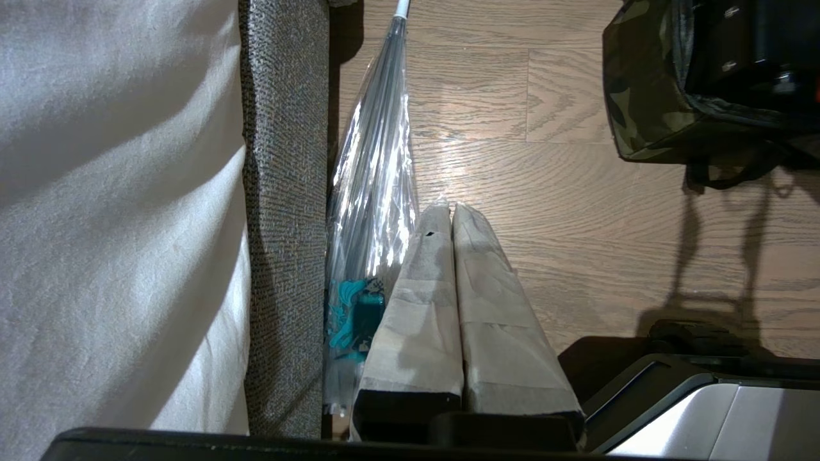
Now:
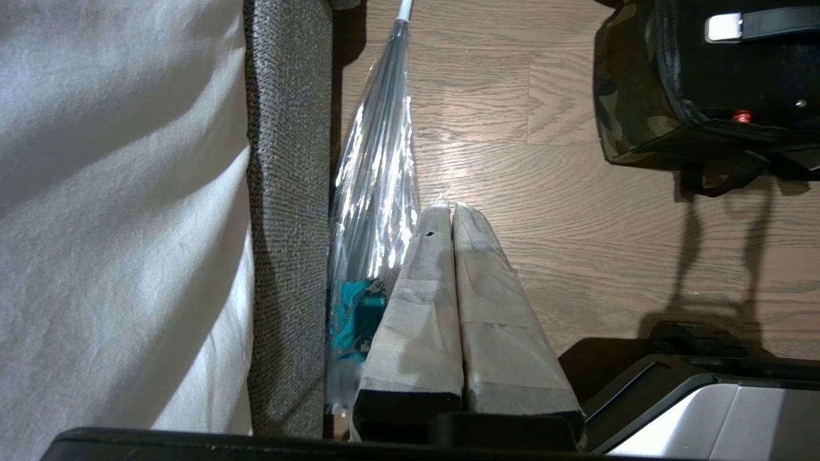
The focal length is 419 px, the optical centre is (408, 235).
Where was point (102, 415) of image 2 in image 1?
[94, 422]
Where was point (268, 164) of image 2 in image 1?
[265, 163]
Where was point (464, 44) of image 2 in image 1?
[462, 41]
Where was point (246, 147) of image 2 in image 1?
[242, 147]
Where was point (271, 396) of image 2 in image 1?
[269, 398]
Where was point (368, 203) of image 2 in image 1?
[365, 202]
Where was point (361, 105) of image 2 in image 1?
[359, 103]
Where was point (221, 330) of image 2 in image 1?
[217, 332]
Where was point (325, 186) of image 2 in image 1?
[322, 185]
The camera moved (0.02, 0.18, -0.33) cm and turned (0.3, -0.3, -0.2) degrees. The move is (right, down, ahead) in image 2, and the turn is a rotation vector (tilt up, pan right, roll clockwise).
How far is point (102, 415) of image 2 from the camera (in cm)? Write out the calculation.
Same point in image 1: (94, 422)
Lens distortion: small
Corrected for the turn = (94, 422) rotated by (-0.3, 0.3, 0.2) degrees = (96, 423)
Disparity in y = 423 − 415 = 8 px, too small to triangulate
Estimated depth ≈ 15.1 cm
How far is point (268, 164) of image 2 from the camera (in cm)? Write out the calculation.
Same point in image 1: (265, 163)
Lens distortion: small
Corrected for the turn = (265, 163) rotated by (-0.3, 0.3, 0.2) degrees = (268, 165)
Disparity in y = 165 − 164 = 1 px, too small to triangulate
Estimated depth ≈ 29.6 cm
